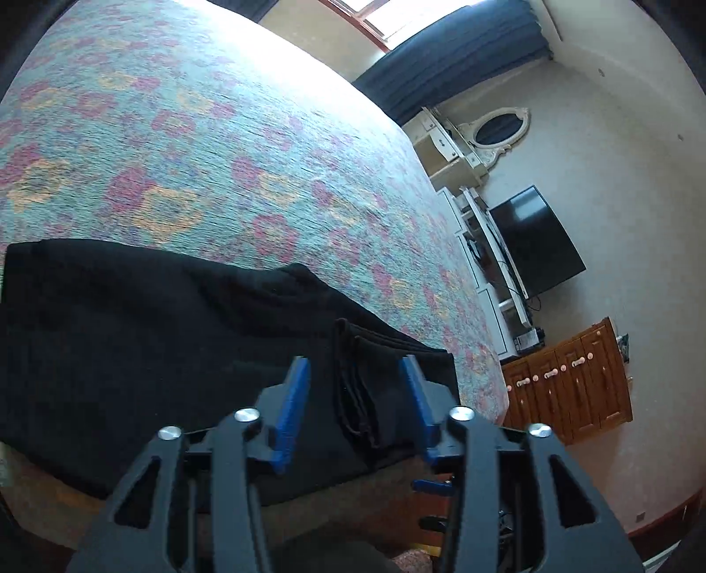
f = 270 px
more distant: the bed located at (221, 132) or point (339, 83)	Point (339, 83).
further back: point (537, 213) or point (158, 215)	Point (537, 213).
lens-to-point (429, 242) distance	31.4 inches.
camera depth of point (547, 101)	69.1 inches.
d(the bed located at (221, 132), point (358, 256))	12.9 inches.
point (358, 256) camera range	18.6 inches.
